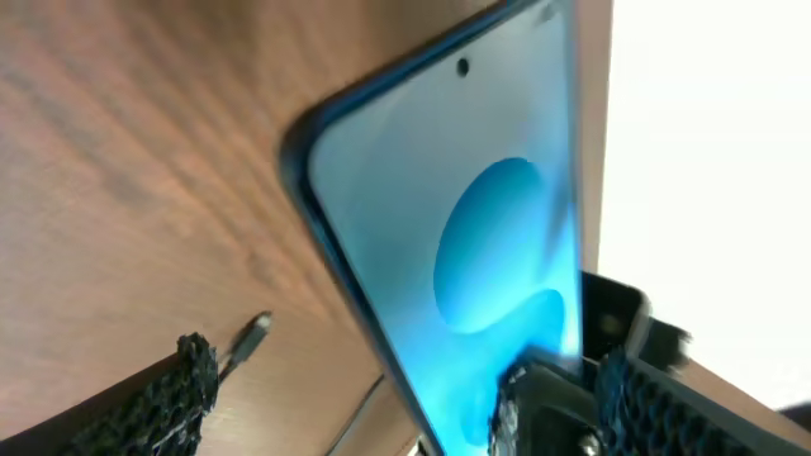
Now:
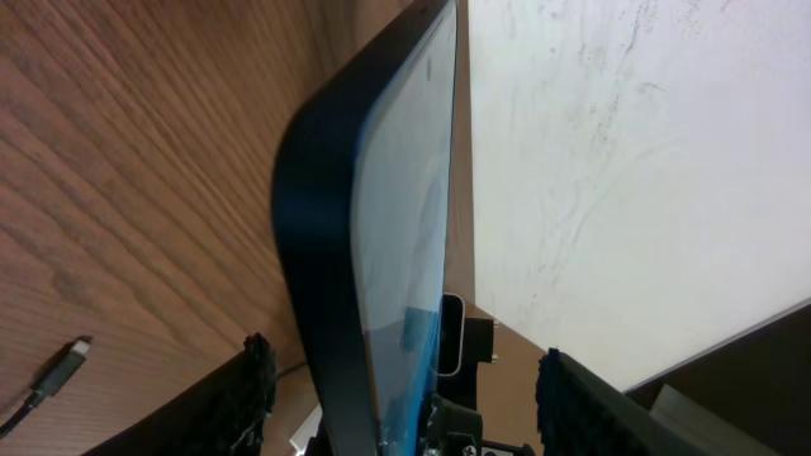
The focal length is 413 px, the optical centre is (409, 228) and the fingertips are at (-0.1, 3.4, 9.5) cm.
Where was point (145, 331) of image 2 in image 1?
[309, 309]
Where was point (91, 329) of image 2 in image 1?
[271, 306]
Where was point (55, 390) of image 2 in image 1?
[246, 357]
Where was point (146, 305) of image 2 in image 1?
[312, 286]
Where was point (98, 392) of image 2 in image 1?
[272, 362]
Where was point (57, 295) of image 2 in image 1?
[248, 274]
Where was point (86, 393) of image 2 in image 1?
[263, 363]
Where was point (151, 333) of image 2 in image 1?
[315, 312]
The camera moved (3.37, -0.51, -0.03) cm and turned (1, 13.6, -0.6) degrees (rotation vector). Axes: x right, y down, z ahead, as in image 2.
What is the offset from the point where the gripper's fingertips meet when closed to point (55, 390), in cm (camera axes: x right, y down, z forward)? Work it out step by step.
Match in image 1: (246, 357)
Lens distortion: small
Without the rotation = (246, 357) rotated by (-1, -13.6, 0.6) degrees = (115, 381)
Disparity in x = 115 - 55 = 60 px
Pixels from centre = 115 - 409 = -294 px
Depth = (focal length * move right - pixels from centre * move ahead) / disparity = (413 * 3.37 - (-294) * (-0.03)) / 60 = (1391.81 - 8.82) / 60 = 1382.99 / 60 = 23.0 cm
Right of the camera: about -20.0 cm
Down from the camera: about 9.2 cm
From the fingertips = (right, down, depth) - fingertips = (-20.0, 9.2, 23.0) - (-0.1, 3.4, 9.5) = (-19.9, 5.8, 13.5) cm
Between the fingers? no
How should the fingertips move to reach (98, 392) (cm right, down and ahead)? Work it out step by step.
Match in image 1: (272, 362)
Lens distortion: too large to triangulate
Estimated depth: about 25.4 cm
Right of the camera: about -19.4 cm
Down from the camera: about 10.2 cm
From the fingertips = (right, down, depth) - fingertips = (-19.4, 10.2, 25.4) - (-0.1, 3.4, 9.5) = (-19.3, 6.8, 15.9) cm
Between the fingers? no
